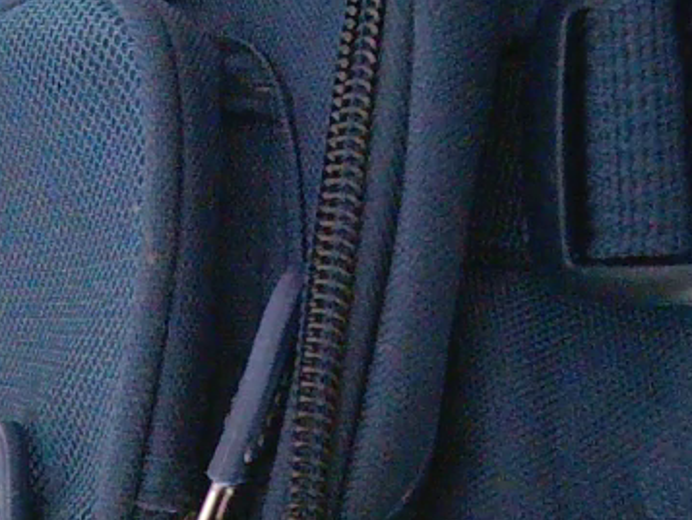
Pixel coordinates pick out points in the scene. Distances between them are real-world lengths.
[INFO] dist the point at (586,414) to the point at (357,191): 44 mm
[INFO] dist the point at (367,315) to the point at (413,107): 26 mm
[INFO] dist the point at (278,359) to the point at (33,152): 63 mm
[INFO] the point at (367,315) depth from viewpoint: 95 mm
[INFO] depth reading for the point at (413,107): 94 mm
